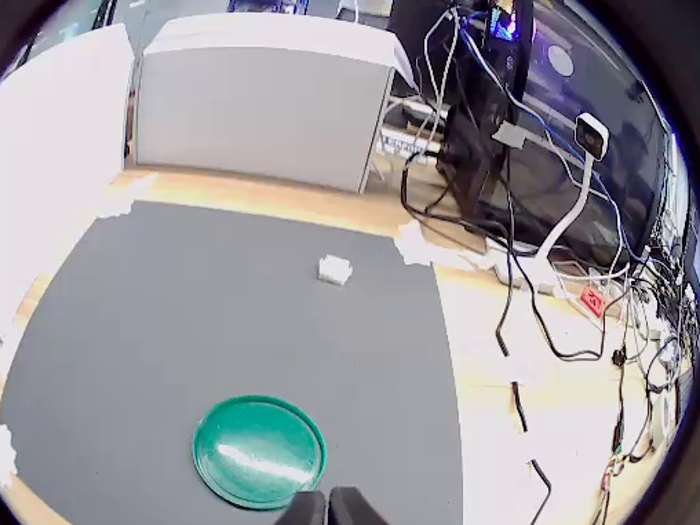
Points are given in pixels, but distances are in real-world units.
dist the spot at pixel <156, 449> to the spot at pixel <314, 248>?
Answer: approx. 257 millimeters
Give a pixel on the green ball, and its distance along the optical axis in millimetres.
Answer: I can't tell, because I don't see any green ball.
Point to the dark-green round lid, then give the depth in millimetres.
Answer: <259, 452>, 215 millimeters
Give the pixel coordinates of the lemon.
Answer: I'd need a view that shows the lemon, and this one doesn't.
